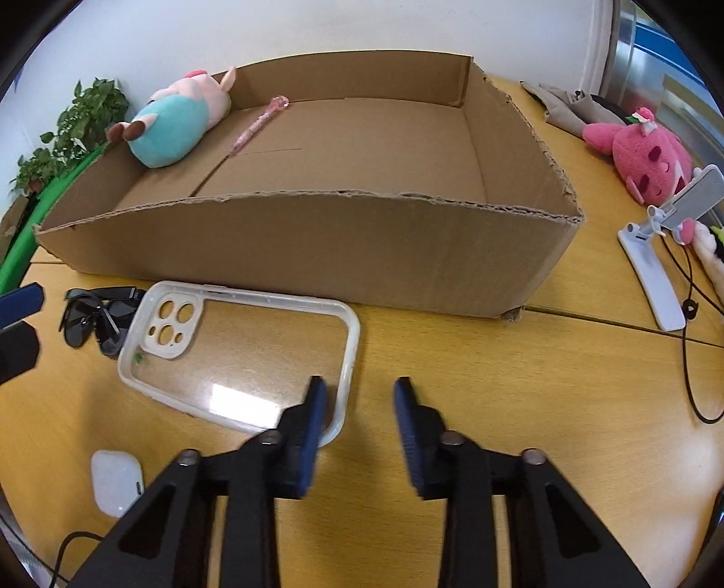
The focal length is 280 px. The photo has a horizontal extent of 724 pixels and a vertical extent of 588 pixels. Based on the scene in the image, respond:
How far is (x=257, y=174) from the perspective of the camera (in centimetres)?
21.9

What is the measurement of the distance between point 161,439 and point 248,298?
0.102 metres

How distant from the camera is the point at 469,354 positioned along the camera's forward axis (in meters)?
0.134

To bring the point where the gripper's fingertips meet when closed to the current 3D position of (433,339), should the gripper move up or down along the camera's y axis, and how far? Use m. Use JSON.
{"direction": "up", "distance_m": 0.023}

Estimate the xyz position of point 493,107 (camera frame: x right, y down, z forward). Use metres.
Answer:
(0.108, -0.163, 0.157)

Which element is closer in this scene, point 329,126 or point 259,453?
point 259,453

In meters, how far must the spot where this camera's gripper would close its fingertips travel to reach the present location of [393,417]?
0.021

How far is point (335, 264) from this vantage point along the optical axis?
116 mm

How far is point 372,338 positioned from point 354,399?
3.3 cm

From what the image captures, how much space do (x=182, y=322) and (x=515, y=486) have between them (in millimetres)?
191

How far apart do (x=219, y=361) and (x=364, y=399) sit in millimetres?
83

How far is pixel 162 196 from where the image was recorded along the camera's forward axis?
222 mm

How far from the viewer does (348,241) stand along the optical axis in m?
0.099

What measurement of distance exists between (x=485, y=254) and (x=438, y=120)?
271 millimetres

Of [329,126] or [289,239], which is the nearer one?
[289,239]

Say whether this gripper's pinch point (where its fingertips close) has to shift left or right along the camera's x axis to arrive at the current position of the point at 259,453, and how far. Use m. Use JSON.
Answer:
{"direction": "left", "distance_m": 0.030}

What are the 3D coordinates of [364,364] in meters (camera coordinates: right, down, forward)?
(0.003, 0.026, 0.135)

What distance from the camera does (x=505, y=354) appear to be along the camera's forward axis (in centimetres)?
13.2

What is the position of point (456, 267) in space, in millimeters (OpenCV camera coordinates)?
(38, -18, 103)

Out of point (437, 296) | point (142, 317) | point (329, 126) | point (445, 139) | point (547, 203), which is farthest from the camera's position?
point (329, 126)

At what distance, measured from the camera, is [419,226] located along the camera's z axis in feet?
0.281

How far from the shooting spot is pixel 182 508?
0.045 meters

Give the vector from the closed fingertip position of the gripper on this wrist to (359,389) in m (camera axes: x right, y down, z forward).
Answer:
(-0.001, 0.000, 0.000)

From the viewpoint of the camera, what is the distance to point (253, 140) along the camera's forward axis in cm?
26.1

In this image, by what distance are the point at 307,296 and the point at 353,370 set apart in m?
0.049

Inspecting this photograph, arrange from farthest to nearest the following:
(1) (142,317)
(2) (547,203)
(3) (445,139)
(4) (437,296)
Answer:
(3) (445,139)
(1) (142,317)
(4) (437,296)
(2) (547,203)
